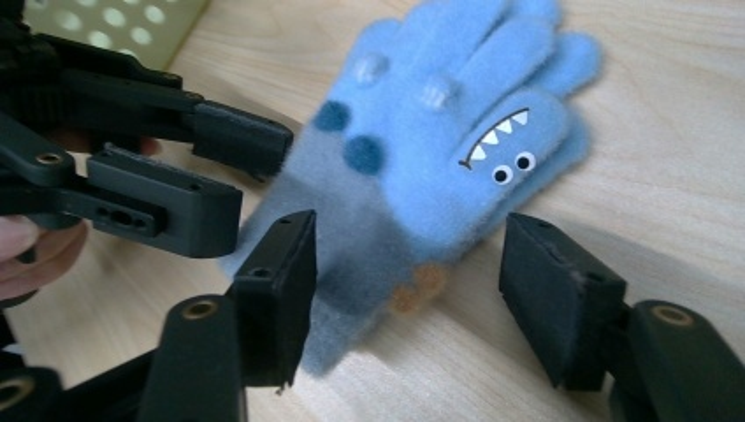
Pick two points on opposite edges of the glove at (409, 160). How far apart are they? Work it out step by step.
Actual size ≈ 7.6 cm
Edge pixels: (336, 81), (480, 238)
Size in the image = sqrt((480 - 336)^2 + (238 - 81)^2) = 213 px
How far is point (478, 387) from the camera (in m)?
0.110
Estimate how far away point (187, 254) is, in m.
0.112
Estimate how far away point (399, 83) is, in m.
0.129
